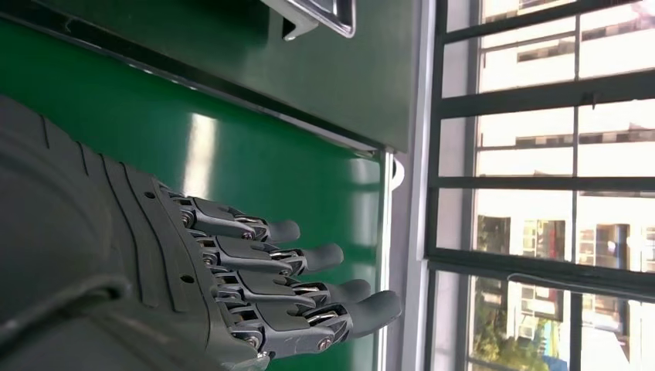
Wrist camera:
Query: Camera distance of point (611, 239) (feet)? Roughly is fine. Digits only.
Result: 7
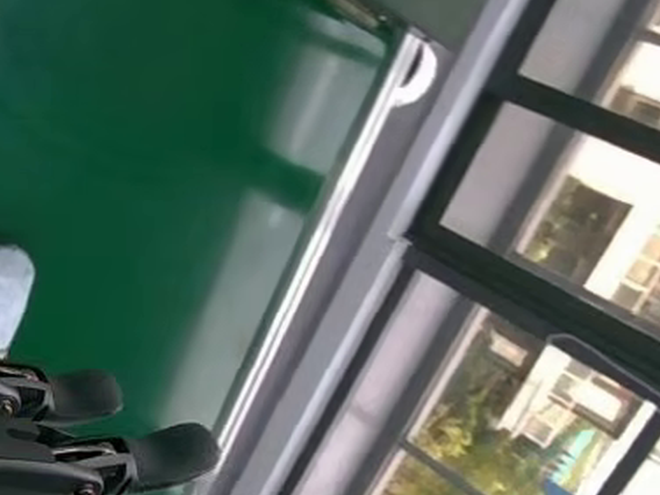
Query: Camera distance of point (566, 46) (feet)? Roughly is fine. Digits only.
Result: 9
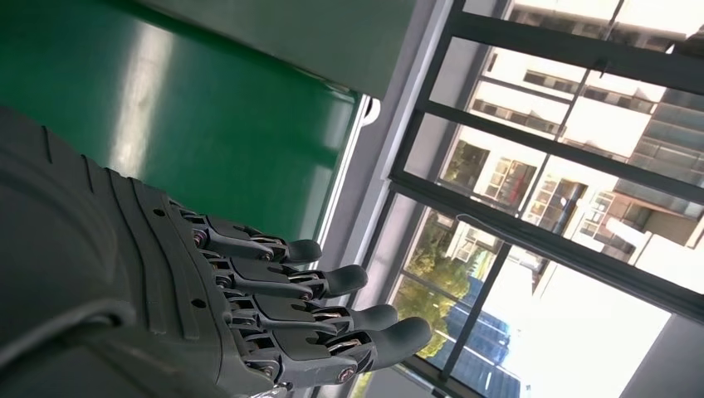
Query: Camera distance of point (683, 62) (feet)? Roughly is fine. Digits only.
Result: 6
